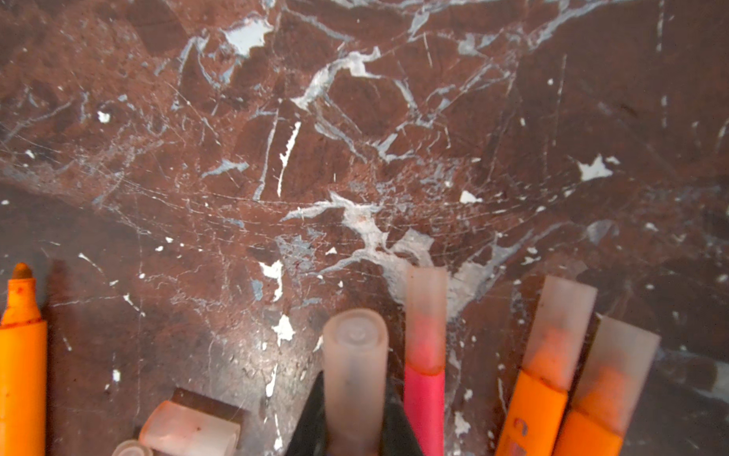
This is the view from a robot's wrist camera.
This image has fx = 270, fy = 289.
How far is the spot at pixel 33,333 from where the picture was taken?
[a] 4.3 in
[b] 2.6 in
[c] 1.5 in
[a]
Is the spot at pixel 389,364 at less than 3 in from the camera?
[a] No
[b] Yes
[a]
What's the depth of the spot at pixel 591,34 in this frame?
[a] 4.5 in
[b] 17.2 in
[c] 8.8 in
[a]
